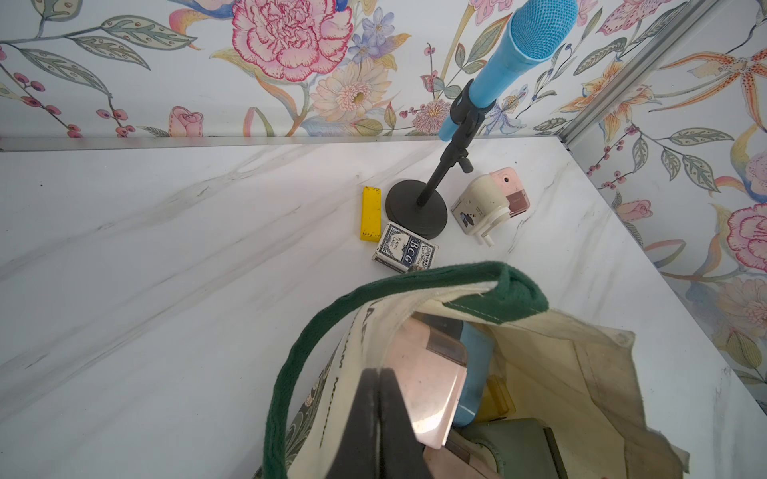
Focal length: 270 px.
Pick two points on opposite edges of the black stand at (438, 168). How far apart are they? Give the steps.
Physical size: about 18.9 cm
Opposite edges: (406, 228), (473, 104)
Apparent size = sqrt((473 - 406)^2 + (228 - 104)^2) = 141 px
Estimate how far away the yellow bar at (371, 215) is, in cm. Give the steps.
Physical size: about 9.0 cm
Opposite edges: (370, 241), (373, 187)
Apparent size = sqrt((373 - 370)^2 + (241 - 187)^2) = 54 px
Distance = focal length * physical size / apparent size = 270 * 9.0 / 54 = 45.0 cm
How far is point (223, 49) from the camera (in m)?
0.354
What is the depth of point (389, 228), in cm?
41.3
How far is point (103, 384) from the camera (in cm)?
26.2
